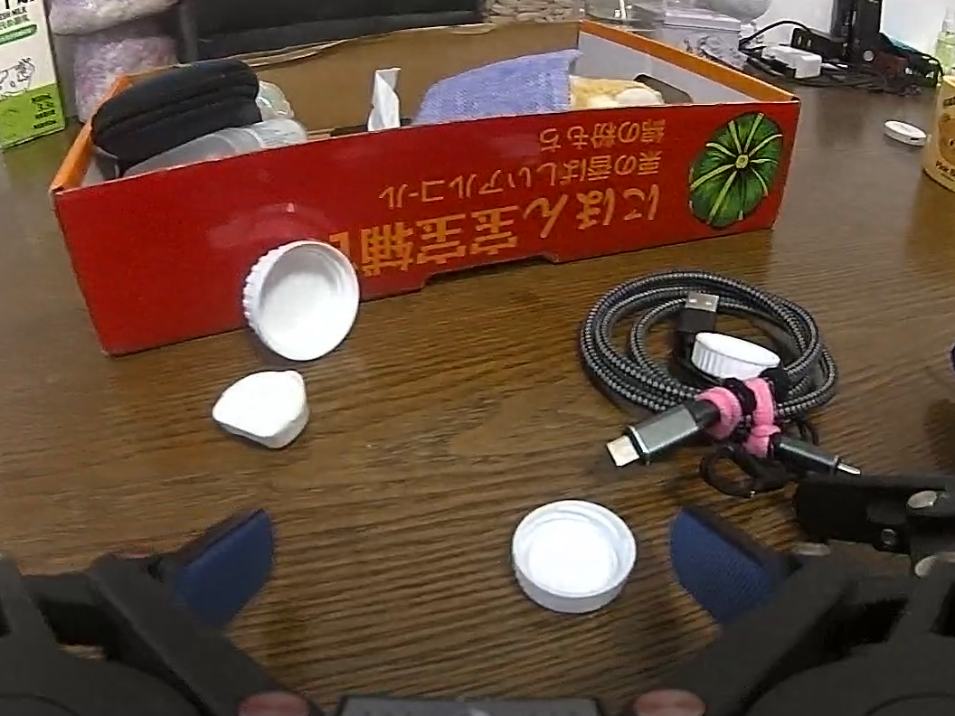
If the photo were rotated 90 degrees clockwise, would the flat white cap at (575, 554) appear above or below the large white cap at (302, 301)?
Below
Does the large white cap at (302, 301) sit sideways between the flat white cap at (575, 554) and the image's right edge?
No
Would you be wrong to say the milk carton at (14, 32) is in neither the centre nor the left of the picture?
Yes
